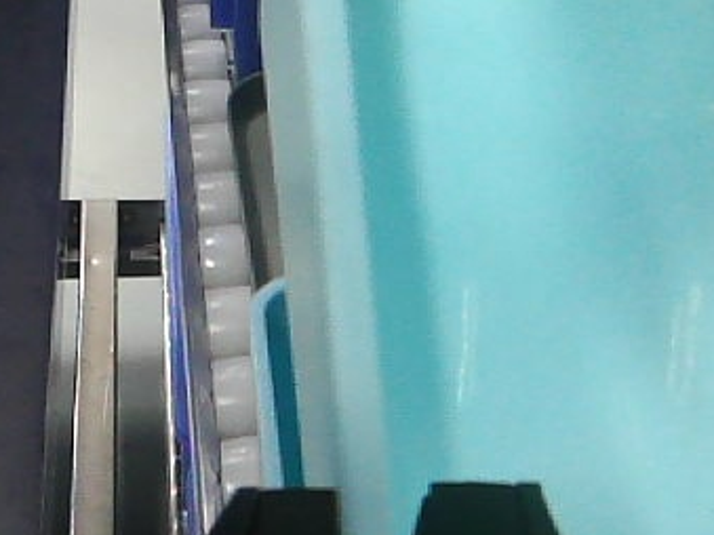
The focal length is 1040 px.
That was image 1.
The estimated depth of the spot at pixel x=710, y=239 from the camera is 21.2 cm.
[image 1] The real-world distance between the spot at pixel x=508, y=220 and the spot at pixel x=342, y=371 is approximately 10.3 cm.
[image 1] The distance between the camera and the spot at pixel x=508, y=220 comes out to 21.2 cm.
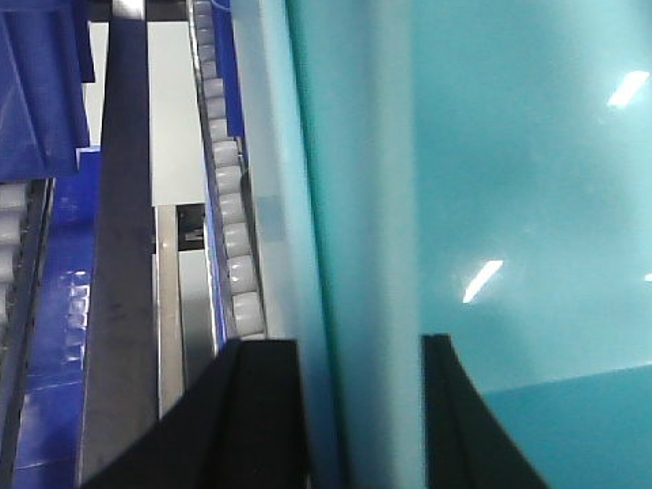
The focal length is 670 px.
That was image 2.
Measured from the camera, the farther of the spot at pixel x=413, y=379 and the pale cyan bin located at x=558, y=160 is the pale cyan bin located at x=558, y=160.
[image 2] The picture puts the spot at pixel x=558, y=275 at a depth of 22.6 cm.
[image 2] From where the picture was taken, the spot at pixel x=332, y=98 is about 9.1 cm away.
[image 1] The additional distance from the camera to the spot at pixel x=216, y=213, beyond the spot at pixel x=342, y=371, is 35.0 cm.
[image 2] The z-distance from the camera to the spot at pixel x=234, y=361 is 10.4 cm.
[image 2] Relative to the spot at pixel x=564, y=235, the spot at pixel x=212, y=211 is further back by 39.0 cm.
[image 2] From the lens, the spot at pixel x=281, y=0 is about 10.0 cm away.
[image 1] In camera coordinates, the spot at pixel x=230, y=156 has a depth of 49.1 cm.
